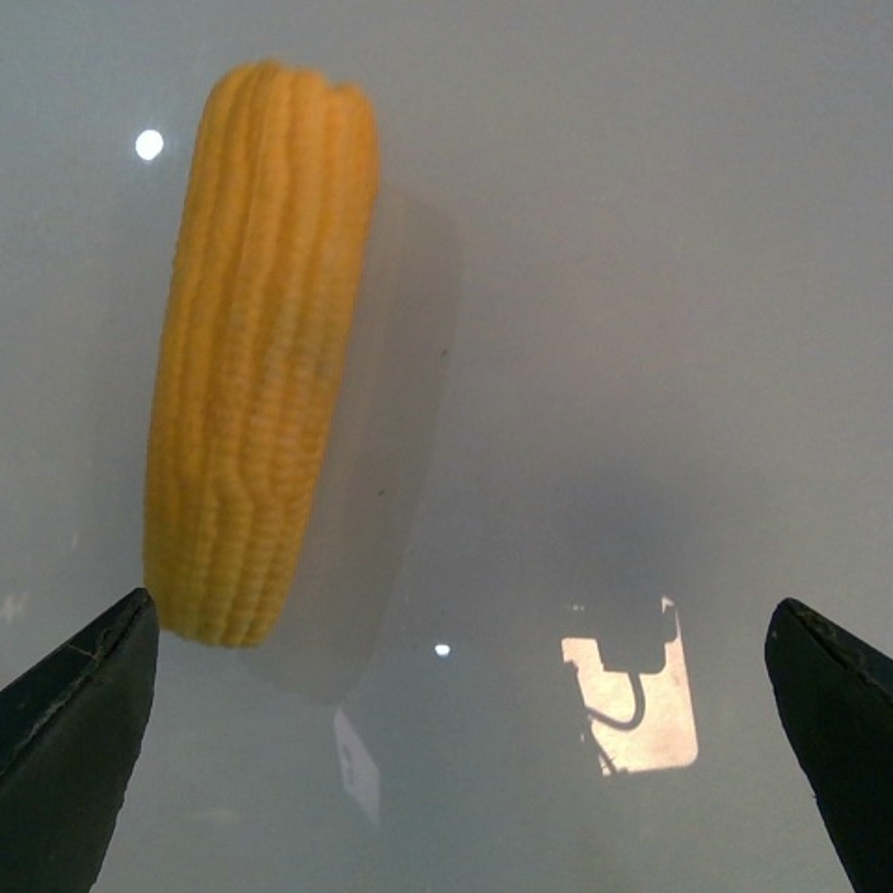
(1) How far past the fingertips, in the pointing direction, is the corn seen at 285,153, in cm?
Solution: 11.8 cm along the approach axis.
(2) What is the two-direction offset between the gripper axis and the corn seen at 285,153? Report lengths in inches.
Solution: Shift 1.4 in to the left and 1.7 in up.
